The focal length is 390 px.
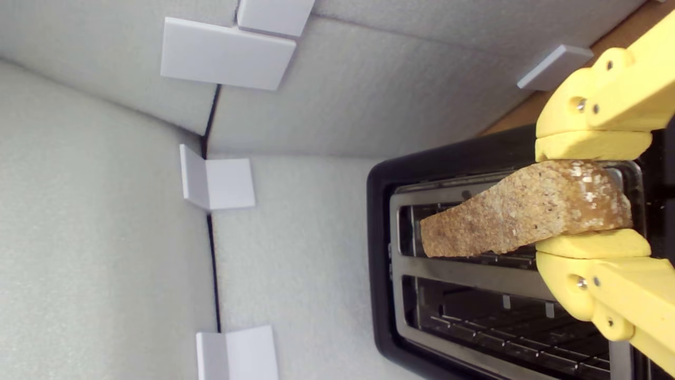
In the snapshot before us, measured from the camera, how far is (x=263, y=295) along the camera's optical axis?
48.1 centimetres

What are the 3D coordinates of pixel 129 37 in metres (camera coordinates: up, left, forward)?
(0.147, 0.178, 0.357)

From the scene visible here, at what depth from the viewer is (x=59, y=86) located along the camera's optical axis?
1.229 feet

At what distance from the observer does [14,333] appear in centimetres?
24.9

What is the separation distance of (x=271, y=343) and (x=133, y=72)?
1.075 ft

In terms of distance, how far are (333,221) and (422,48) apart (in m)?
0.255

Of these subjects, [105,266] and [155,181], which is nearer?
[105,266]

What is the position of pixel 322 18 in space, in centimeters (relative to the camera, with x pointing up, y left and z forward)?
(17.4, 0.3, 38.0)

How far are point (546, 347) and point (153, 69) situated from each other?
1.436 ft

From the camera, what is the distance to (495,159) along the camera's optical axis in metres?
0.326

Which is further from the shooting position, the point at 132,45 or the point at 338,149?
the point at 338,149

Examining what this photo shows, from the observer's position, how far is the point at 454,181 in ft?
1.189

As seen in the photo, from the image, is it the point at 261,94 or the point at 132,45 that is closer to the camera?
the point at 132,45

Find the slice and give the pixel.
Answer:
(519, 216)

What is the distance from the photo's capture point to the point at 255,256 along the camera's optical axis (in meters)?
0.498

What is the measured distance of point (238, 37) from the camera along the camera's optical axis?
1.227 feet

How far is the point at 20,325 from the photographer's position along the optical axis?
0.254 m

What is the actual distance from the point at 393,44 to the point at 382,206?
179mm
